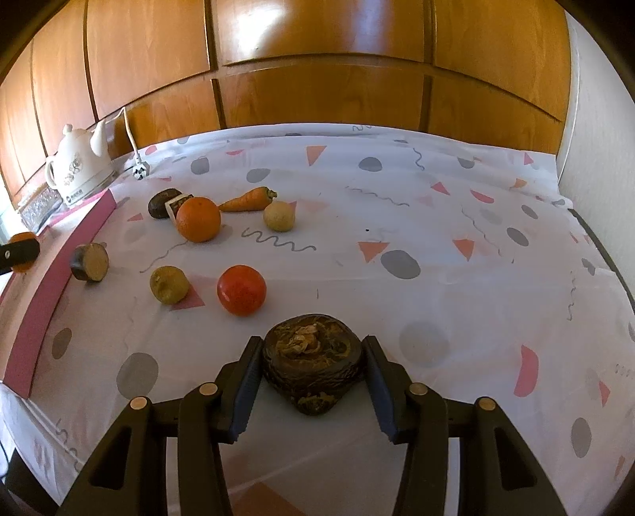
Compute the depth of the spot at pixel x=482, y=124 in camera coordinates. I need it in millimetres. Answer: About 315mm.
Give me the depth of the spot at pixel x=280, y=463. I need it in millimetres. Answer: About 82mm.
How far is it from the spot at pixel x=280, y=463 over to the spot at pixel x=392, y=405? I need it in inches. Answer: About 2in.
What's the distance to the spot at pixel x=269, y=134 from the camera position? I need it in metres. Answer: About 0.39m.
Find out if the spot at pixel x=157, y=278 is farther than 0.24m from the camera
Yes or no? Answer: No.
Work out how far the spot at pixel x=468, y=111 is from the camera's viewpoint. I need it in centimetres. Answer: About 31cm.
